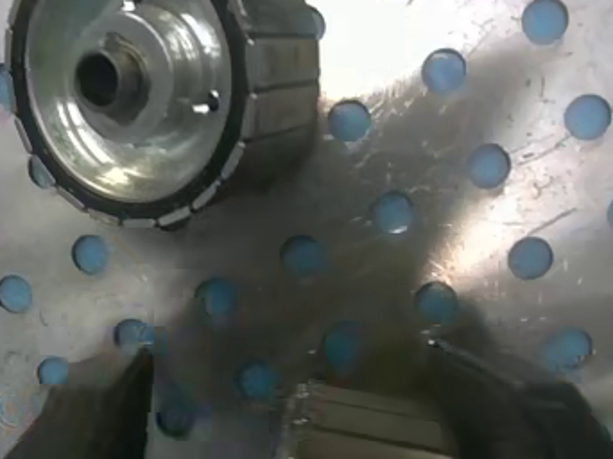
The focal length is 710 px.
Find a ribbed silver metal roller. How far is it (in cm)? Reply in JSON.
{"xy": [165, 45], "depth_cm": 8.0}
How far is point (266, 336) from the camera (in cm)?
11.1
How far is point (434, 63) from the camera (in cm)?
10.0
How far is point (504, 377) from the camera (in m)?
0.09
